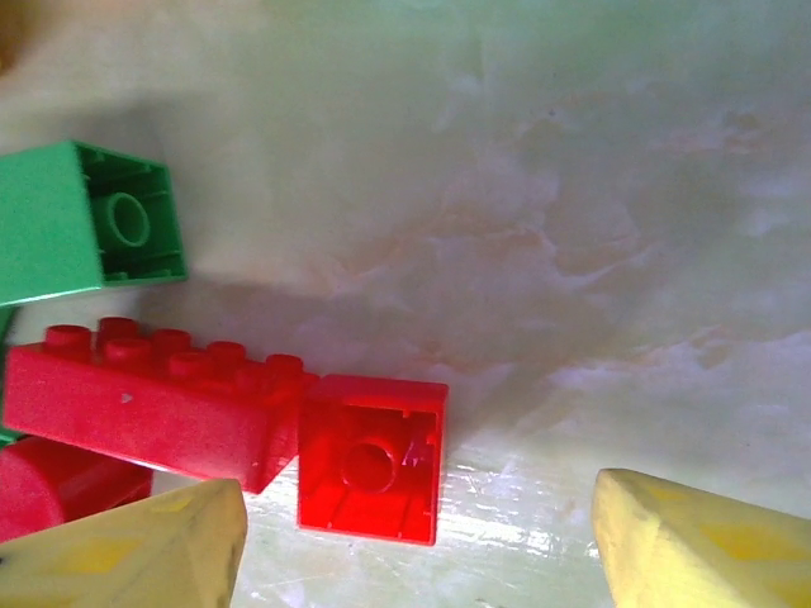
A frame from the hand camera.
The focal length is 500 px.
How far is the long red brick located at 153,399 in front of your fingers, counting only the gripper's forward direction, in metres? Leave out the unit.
0.02
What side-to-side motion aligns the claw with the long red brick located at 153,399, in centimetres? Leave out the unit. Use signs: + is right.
-6
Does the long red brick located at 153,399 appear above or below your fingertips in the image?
above
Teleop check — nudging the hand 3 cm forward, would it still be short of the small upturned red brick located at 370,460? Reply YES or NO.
NO
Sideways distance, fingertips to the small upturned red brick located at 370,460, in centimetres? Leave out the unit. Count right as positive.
-1
